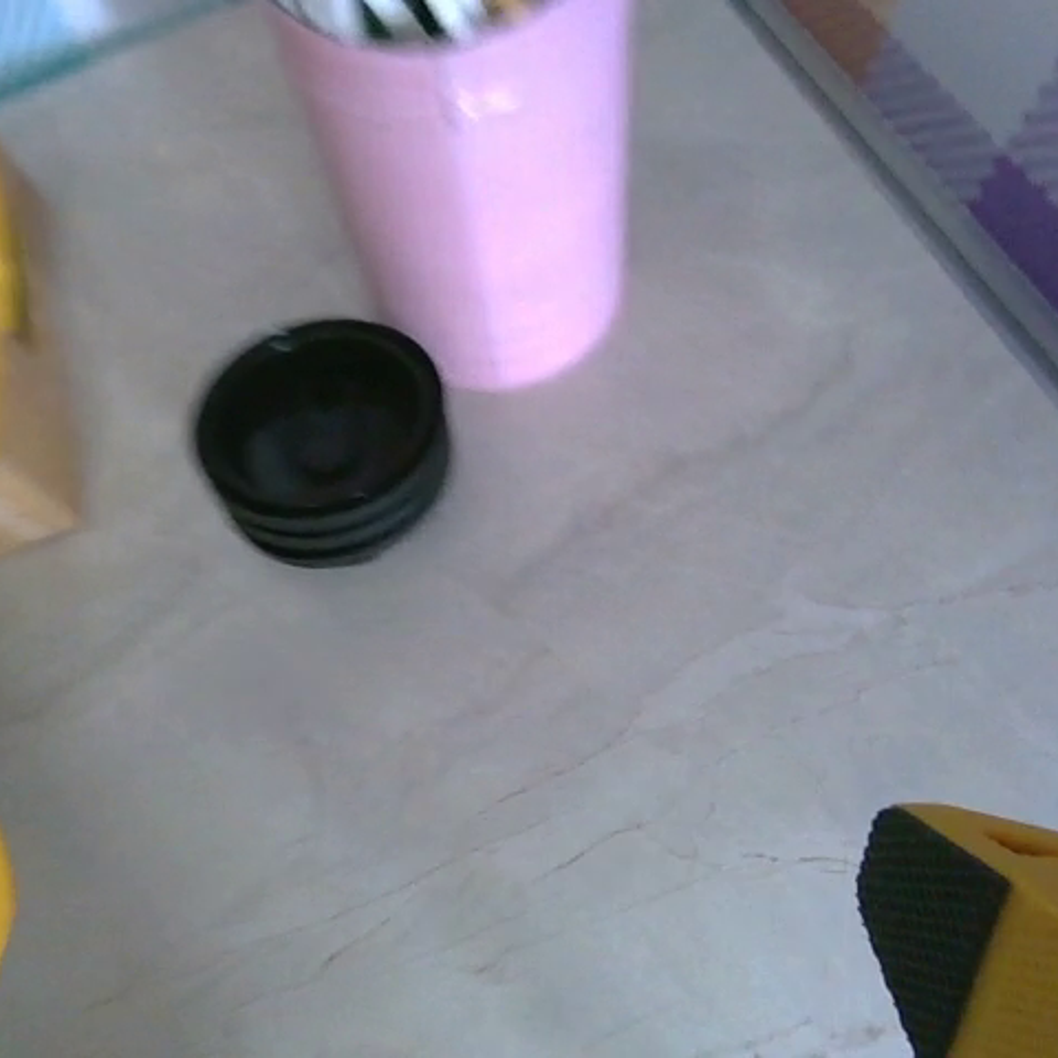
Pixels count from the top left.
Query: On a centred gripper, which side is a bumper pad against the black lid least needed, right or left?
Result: right
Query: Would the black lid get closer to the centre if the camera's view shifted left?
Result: yes
